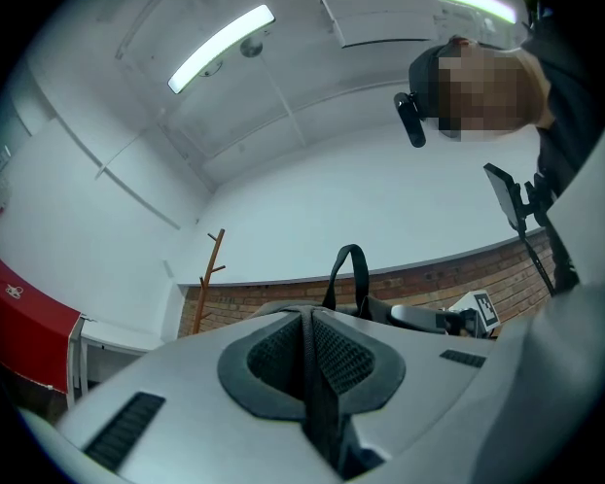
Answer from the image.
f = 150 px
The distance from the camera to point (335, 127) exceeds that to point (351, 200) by 49 centimetres.
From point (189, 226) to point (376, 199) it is 230 centimetres.
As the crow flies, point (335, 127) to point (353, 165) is 78 centimetres.
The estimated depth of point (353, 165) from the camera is 115 centimetres.
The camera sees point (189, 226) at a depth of 179 centimetres.
